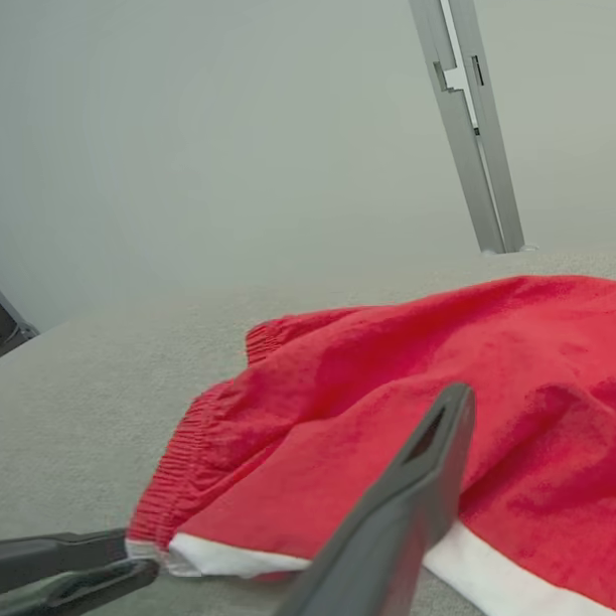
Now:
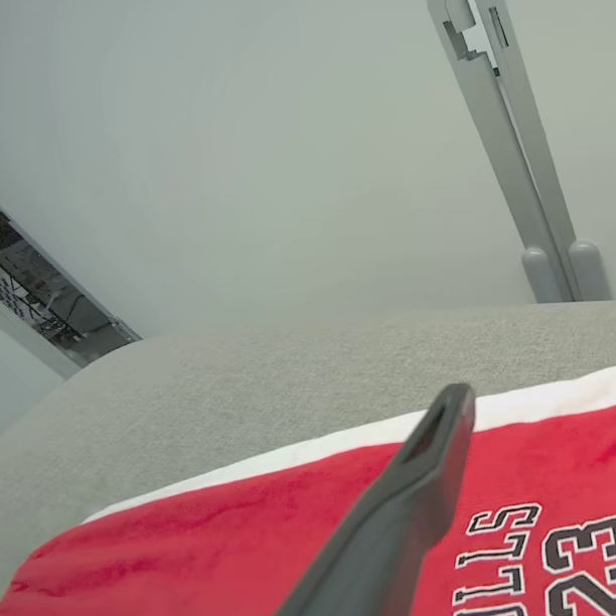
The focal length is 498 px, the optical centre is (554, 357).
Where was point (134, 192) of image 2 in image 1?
[92, 186]
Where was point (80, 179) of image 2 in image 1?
[31, 171]
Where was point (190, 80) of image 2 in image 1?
[186, 84]
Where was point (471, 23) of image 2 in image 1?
[453, 66]
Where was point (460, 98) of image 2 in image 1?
[437, 119]
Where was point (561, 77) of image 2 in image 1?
[521, 108]
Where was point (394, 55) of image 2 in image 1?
[385, 81]
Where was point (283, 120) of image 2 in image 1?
[271, 126]
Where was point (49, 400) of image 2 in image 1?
[42, 337]
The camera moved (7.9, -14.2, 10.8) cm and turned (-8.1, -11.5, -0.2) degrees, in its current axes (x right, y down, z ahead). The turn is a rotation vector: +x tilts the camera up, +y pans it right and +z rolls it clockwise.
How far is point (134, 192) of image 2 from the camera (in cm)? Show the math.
In image 1: (92, 186)
Lens distortion: too large to triangulate
Depth ≈ 78.9 cm
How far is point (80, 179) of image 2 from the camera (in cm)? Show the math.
In image 1: (31, 171)
Lens distortion: too large to triangulate
Depth ≈ 80.1 cm
